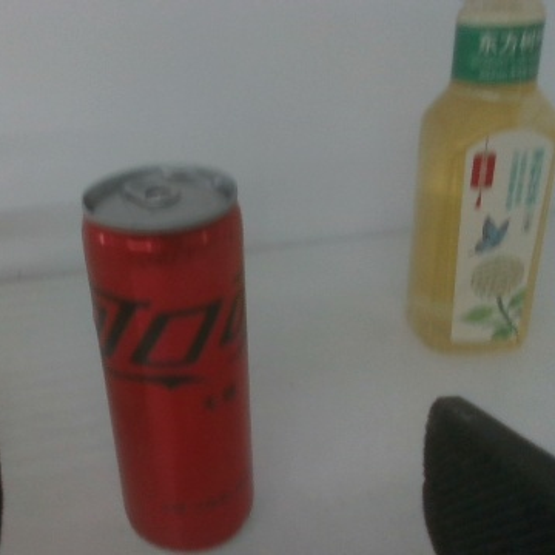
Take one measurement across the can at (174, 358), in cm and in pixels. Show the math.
Physical size ≈ 5.2 cm
Edges: (102, 361), (247, 355)
Apparent size = √((247 − 102)² + (361 − 355)²) = 145 px
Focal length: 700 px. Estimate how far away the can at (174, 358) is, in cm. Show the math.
Depth = focal length × physical size ÷ apparent size = 700 × 5.2 ÷ 145 = 25.1 cm
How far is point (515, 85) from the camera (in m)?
0.33
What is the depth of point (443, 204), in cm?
36.1
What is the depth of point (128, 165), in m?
0.50
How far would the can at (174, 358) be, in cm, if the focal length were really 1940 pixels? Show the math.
Depth = focal length × physical size ÷ apparent size = 1940 × 5.2 ÷ 145 = 69.6 cm
